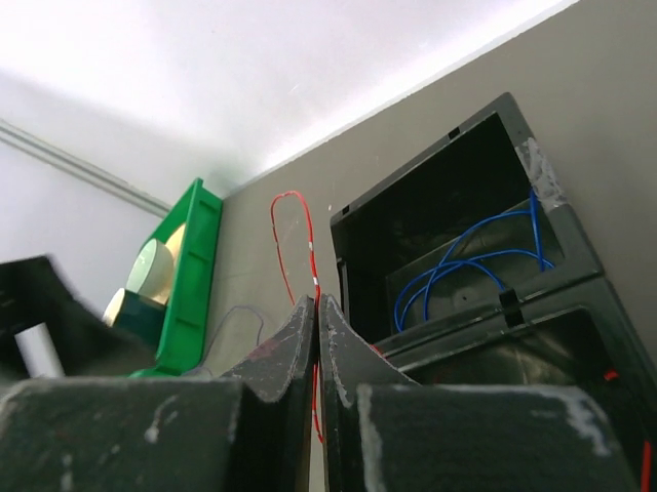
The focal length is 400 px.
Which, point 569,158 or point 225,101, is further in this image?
point 225,101

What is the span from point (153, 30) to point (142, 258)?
0.37 metres

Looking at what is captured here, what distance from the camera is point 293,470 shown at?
2.40 inches

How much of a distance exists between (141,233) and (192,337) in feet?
1.58

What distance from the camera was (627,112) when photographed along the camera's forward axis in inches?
9.55

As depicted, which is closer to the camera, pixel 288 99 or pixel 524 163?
pixel 524 163

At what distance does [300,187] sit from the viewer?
0.54 meters

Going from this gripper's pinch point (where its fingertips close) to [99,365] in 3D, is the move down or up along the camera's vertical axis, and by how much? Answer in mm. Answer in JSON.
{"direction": "down", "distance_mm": 63}

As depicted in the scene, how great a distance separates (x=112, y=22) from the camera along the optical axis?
1.614ft

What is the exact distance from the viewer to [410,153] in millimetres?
391

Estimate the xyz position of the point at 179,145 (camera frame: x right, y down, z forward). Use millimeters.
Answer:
(-264, -185, 708)

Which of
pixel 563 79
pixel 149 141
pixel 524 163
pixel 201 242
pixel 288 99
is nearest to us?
pixel 524 163

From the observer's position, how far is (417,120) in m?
0.41

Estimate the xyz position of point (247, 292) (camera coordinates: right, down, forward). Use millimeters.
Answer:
(-105, 56, 525)

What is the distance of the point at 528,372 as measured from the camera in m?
0.19

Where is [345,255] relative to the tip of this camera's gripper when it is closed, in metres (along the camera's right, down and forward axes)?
(0.017, -0.015, 0.165)

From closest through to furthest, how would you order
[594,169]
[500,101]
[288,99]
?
1. [500,101]
2. [594,169]
3. [288,99]

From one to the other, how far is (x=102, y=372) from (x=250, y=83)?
399 mm

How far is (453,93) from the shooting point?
0.38 m

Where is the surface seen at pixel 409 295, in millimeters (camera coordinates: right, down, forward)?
(62, 35, 308)

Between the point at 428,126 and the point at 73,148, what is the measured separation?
750 mm

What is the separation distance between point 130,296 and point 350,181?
33.7 centimetres

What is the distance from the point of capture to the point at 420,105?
0.41 meters

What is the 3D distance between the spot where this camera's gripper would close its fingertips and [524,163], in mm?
117

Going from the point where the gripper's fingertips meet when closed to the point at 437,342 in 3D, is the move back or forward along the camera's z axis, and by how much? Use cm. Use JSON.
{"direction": "forward", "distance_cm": 3.0}

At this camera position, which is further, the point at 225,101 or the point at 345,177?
the point at 225,101

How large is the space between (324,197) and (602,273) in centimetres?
36.0
